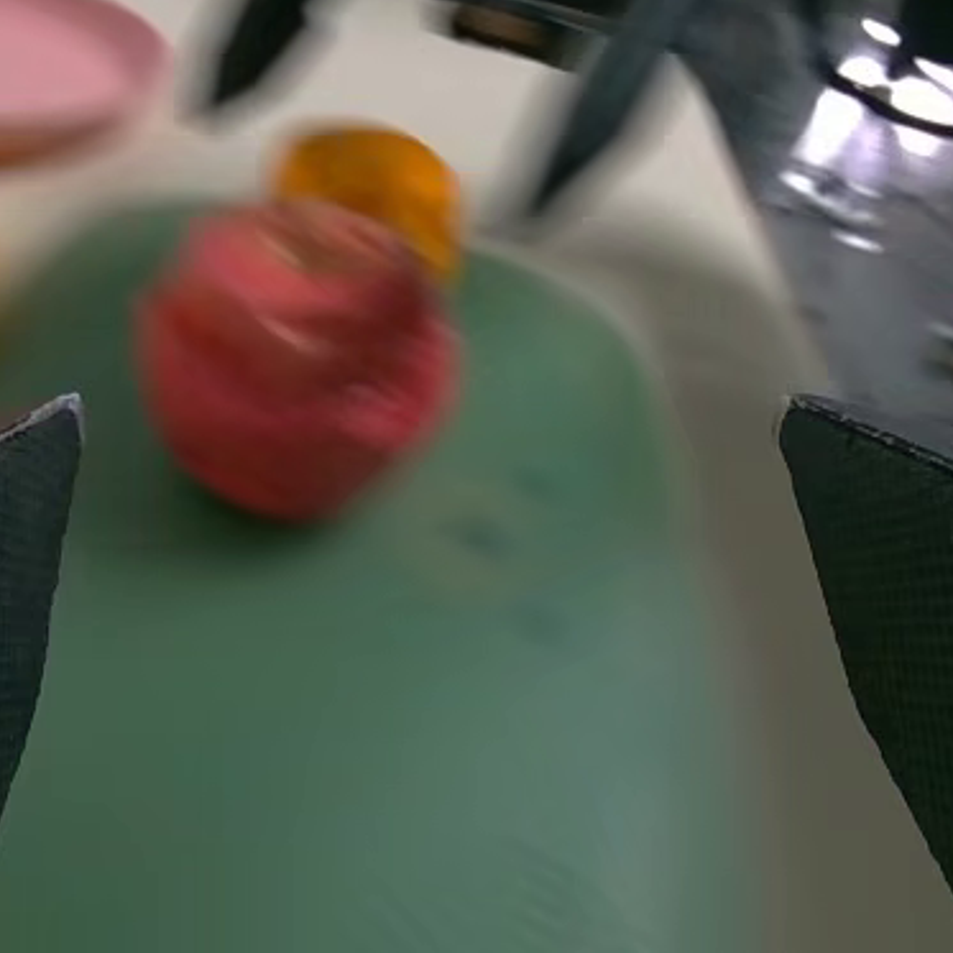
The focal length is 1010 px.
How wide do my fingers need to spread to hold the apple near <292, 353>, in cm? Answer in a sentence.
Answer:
The width across the apple near <292, 353> works out to 7.4 cm.
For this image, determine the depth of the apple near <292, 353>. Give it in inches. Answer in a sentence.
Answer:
The apple near <292, 353> has a depth from the camera of 8.6 in.
